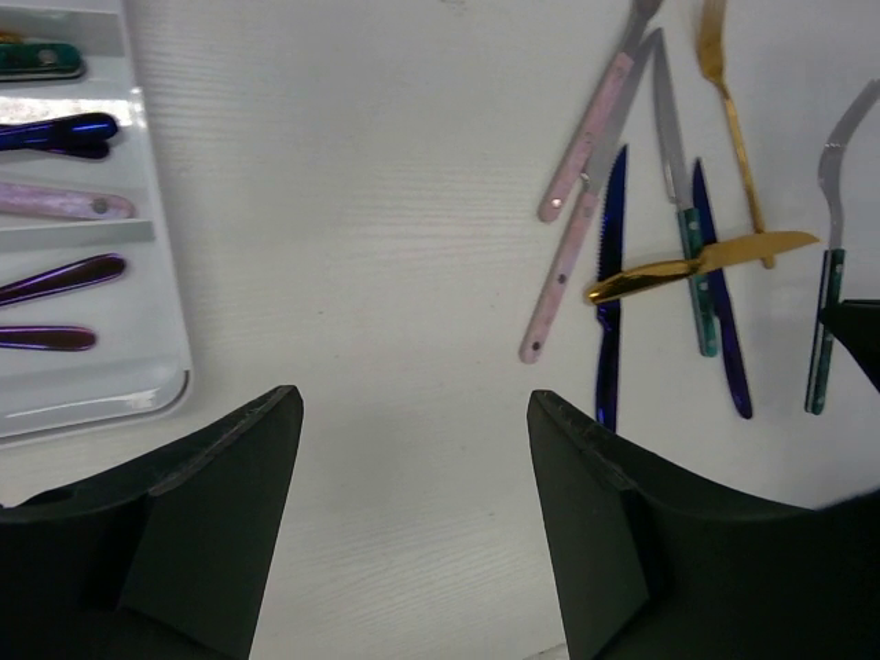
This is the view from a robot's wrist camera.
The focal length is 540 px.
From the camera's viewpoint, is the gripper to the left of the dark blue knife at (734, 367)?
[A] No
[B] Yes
B
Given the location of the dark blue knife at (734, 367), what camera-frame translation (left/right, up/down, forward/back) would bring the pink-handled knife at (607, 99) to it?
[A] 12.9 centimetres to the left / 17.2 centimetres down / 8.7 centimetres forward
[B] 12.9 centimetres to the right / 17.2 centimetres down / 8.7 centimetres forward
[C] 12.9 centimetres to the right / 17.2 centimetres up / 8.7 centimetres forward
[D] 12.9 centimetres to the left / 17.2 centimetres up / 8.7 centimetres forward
B
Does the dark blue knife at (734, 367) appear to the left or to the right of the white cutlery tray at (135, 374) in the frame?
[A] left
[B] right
B
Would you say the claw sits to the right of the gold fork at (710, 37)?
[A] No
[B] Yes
A
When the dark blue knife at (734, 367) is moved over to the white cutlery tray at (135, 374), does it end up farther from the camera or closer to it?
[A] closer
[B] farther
A
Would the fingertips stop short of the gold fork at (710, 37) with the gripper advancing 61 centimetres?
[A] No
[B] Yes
A
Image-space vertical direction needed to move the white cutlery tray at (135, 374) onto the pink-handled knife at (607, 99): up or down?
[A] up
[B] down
A
